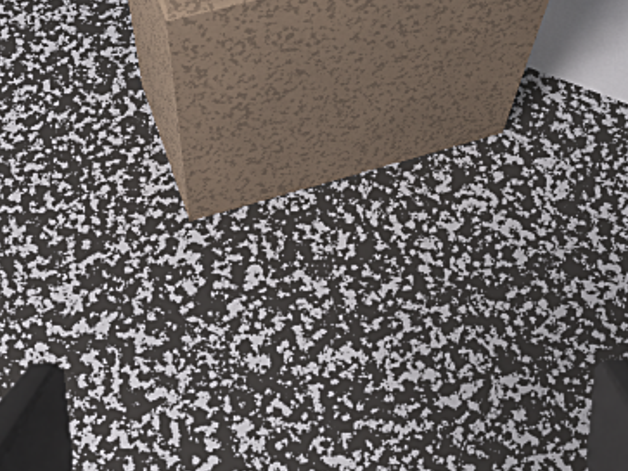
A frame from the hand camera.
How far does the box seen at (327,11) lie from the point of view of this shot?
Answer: It's roughly 19.3 centimeters from the lens.
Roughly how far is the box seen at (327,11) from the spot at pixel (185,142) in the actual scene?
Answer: Around 4.3 centimeters.
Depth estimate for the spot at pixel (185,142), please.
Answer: Maybe 21.3 centimeters.
